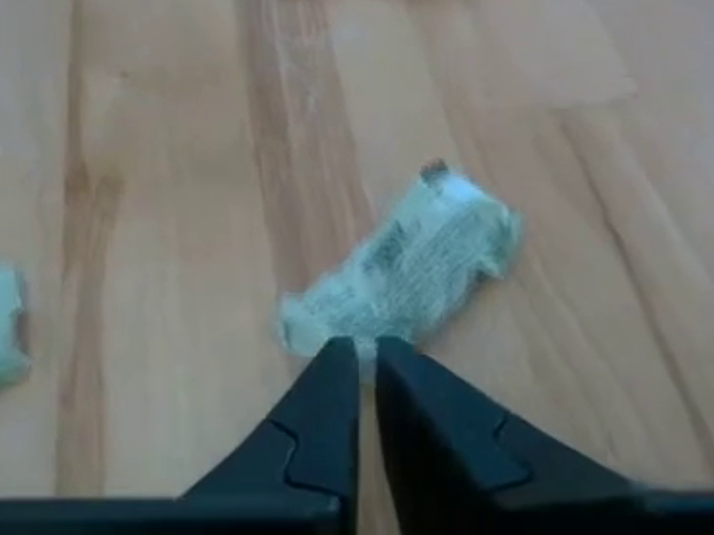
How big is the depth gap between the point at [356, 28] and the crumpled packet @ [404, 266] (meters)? 0.044 m.
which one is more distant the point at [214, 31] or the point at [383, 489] The point at [214, 31].
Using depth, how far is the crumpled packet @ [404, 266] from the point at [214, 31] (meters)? 0.092 m.
